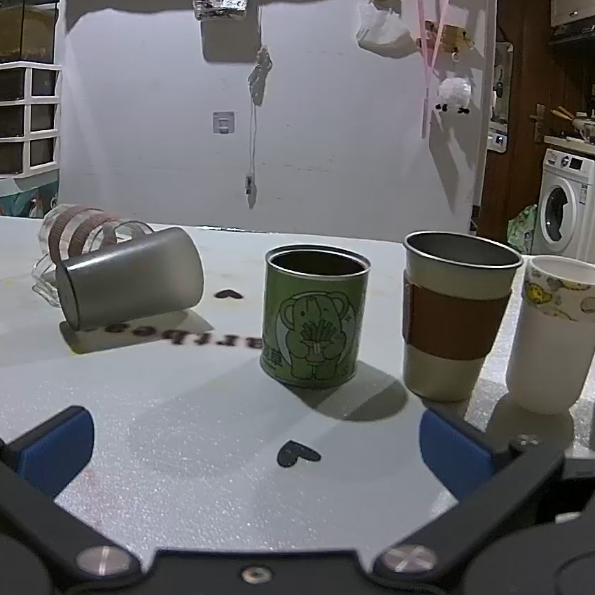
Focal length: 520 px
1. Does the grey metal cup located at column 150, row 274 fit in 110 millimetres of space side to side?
Yes.
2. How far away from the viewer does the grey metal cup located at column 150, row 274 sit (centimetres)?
~41.5 centimetres.
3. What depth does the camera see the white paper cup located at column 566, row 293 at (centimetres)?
~27.8 centimetres.
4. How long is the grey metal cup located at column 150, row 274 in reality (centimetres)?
~12.1 centimetres.
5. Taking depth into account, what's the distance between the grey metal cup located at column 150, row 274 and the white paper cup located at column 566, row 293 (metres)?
~0.307 metres.
